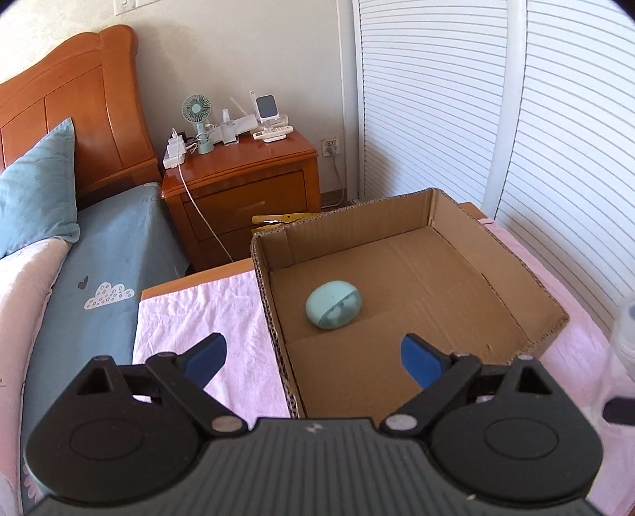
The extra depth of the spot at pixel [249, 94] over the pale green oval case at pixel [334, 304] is 70.9cm.
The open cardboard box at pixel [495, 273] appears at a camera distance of 28.9cm.
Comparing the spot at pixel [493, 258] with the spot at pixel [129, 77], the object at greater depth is the spot at pixel [129, 77].
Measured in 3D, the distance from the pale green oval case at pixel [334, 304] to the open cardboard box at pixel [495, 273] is 18.8cm.
